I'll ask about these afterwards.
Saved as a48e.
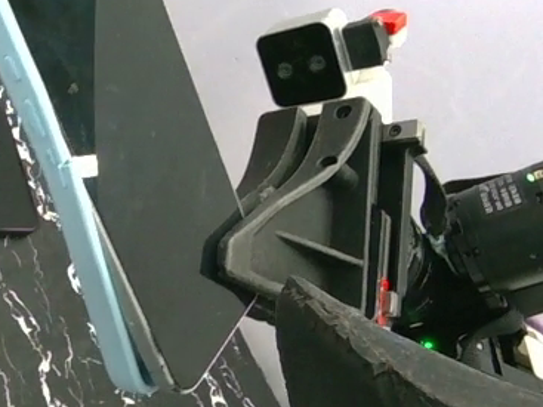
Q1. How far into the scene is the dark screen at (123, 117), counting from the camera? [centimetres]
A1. 18.4 centimetres

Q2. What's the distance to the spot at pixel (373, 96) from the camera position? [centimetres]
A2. 33.5 centimetres

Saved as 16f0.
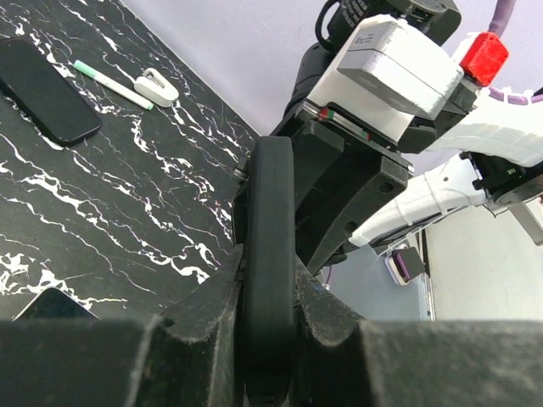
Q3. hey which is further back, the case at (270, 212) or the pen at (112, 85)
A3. the pen

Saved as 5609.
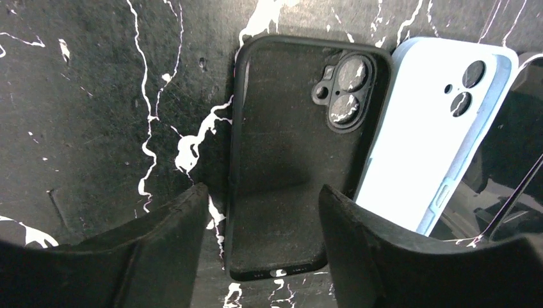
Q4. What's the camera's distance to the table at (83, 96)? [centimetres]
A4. 11.2 centimetres

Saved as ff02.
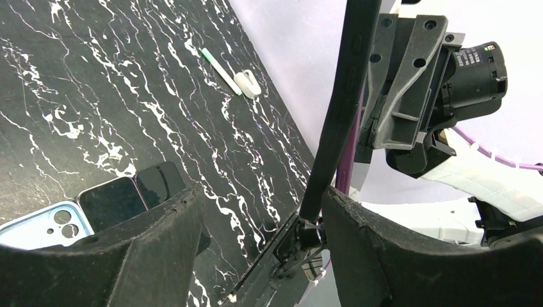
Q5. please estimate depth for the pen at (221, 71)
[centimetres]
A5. 60.0 centimetres

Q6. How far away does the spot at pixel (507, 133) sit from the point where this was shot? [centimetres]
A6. 60.0 centimetres

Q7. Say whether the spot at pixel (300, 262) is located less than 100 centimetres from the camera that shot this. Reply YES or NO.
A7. YES

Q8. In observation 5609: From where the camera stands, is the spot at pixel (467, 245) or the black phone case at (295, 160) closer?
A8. the black phone case at (295, 160)

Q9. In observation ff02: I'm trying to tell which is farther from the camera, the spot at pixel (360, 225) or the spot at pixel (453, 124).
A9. the spot at pixel (453, 124)

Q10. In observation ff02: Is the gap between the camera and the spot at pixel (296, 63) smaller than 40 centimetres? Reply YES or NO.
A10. NO

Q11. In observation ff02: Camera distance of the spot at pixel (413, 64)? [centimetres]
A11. 19.5 centimetres

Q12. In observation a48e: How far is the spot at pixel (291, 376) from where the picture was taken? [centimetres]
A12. 14.0 centimetres

